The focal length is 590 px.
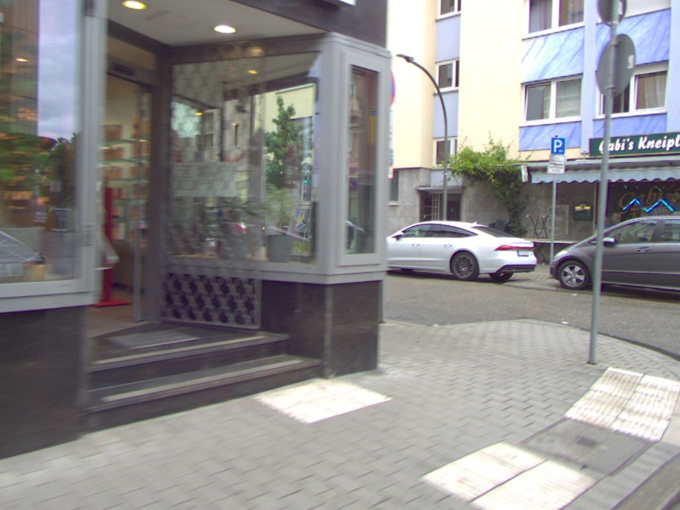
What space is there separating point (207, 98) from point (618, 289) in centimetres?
1061

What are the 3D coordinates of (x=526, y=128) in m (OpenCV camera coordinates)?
(5.95, -3.98, 19.86)

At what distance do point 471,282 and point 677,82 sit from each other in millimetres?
8548

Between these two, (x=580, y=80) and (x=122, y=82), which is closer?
(x=122, y=82)

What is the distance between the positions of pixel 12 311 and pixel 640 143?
55.0 ft

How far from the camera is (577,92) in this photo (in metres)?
19.3

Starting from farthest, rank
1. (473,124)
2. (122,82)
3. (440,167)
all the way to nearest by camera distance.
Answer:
(440,167) > (473,124) > (122,82)

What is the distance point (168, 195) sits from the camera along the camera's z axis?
515 cm

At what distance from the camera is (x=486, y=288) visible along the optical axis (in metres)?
12.4

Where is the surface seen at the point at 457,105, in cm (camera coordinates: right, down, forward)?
(430, -542, 2251)

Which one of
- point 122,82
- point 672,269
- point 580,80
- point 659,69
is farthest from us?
point 580,80

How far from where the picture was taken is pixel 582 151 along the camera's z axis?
18705 millimetres

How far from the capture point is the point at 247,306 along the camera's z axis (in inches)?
200

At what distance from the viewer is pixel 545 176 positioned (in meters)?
18.1

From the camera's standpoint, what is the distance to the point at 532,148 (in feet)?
64.6

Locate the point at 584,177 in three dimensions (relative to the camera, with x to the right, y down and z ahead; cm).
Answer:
(675, -212, 1744)

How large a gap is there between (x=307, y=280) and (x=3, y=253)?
2408mm

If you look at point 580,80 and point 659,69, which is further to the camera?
point 580,80

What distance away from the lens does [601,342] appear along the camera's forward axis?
9.31 metres

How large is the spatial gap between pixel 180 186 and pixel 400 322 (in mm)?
4429

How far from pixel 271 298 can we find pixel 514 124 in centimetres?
1687

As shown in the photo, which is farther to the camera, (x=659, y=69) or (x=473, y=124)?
(x=473, y=124)

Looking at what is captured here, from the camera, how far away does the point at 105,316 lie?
18.7ft
